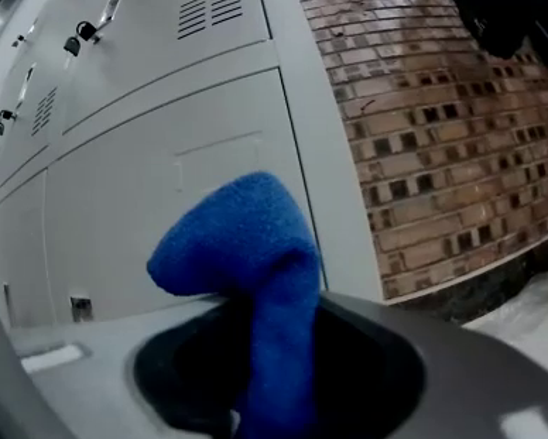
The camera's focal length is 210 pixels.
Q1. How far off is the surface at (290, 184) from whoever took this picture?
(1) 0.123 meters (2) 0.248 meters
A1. (1) 0.123 meters

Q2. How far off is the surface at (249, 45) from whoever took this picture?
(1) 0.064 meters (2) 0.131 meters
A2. (2) 0.131 meters

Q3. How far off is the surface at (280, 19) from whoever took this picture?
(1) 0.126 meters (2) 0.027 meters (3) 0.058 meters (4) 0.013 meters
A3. (1) 0.126 meters

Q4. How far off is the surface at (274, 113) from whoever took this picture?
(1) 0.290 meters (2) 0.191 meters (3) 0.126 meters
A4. (3) 0.126 meters

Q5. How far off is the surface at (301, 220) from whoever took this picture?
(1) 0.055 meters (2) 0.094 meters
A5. (2) 0.094 meters

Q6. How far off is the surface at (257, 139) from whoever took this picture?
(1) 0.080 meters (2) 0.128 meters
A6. (2) 0.128 meters

